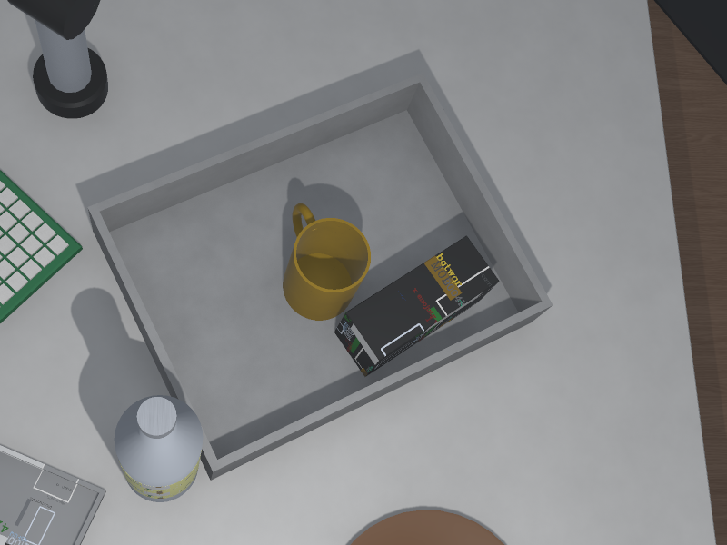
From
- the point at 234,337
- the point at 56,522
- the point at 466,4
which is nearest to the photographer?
the point at 56,522

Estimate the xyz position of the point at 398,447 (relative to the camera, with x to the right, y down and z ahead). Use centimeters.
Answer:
(3.8, 18.8, 115.4)

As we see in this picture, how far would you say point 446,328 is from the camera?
1200 mm

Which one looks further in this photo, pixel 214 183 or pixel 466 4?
pixel 466 4

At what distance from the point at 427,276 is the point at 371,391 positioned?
0.135 metres

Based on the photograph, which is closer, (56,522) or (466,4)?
(56,522)

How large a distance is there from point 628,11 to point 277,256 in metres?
0.567

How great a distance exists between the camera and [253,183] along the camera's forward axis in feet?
3.977

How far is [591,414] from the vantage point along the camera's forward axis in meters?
1.201

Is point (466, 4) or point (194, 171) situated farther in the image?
point (466, 4)

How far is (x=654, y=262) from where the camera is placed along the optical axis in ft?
4.168

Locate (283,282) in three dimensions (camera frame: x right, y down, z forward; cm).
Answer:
(-8.9, 1.1, 118.1)

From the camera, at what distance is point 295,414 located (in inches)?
44.99

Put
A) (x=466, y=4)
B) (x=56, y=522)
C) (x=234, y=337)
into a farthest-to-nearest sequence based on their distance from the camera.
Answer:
(x=466, y=4) > (x=234, y=337) > (x=56, y=522)

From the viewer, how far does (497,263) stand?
1.217 metres

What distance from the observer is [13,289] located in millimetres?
1121

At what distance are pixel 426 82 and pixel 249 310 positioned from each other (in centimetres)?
32.4

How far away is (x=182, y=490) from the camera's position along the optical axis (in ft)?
3.446

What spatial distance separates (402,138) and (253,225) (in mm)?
209

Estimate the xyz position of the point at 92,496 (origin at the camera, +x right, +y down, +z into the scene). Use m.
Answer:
(-0.274, 0.227, 1.084)

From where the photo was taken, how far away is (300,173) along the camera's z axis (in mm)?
1225

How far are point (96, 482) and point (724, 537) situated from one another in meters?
1.293

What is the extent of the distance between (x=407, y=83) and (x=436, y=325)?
0.277 m
